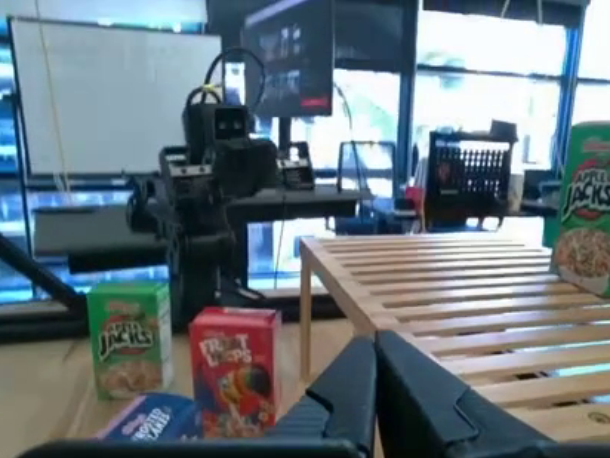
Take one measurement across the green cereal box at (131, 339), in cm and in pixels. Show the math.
Actual size ≈ 8.1 cm
Edges: (91, 342), (171, 337)
Apparent size = √((171 - 91)² + (342 - 337)²) = 80 px
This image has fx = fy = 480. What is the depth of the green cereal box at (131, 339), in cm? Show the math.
Distance = focal length · actual size / apparent size = 480 · 8.1 / 80 = 48.6 cm
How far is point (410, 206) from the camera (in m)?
2.933
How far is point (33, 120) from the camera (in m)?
2.866
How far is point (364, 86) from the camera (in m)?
3.576
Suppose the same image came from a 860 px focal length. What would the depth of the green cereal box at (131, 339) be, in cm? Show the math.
Distance = focal length · actual size / apparent size = 860 · 8.1 / 80 = 87.1 cm
